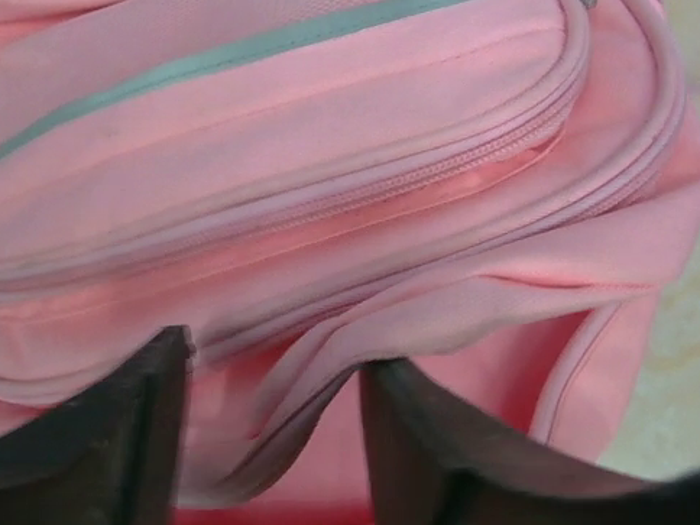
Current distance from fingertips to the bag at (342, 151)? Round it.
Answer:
5 centimeters.
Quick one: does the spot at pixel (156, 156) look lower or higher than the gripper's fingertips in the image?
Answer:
Higher.
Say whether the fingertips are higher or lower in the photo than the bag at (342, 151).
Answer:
Lower.
